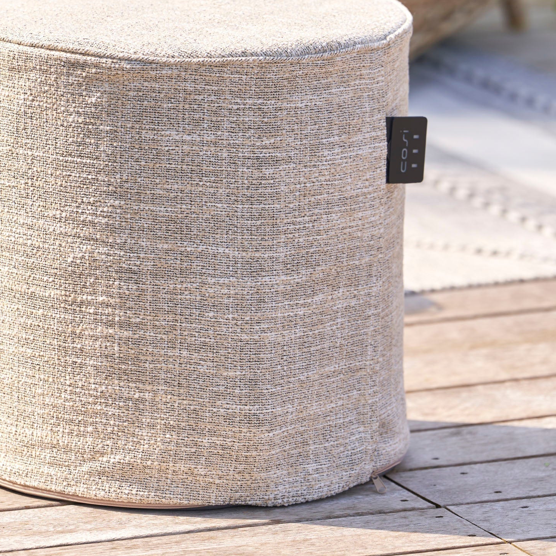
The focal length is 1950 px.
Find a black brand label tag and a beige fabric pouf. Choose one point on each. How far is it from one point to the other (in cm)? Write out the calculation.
Black brand label tag: pixel (405, 150), depth ≈ 172.6 cm
Beige fabric pouf: pixel (177, 240), depth ≈ 165.8 cm
Gap in the image plane ≈ 21.7 cm
Depth gap = 172.6 - 165.8 = 6.8 cm
Straight-line distance = √(gap in the image plane² + depth gap²) = √(21.7² + 6.8²) = 22.7 cm
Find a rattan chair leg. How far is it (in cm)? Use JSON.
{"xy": [514, 9], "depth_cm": 397.8}
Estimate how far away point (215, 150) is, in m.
1.640
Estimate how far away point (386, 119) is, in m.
1.717
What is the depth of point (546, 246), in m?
2.476
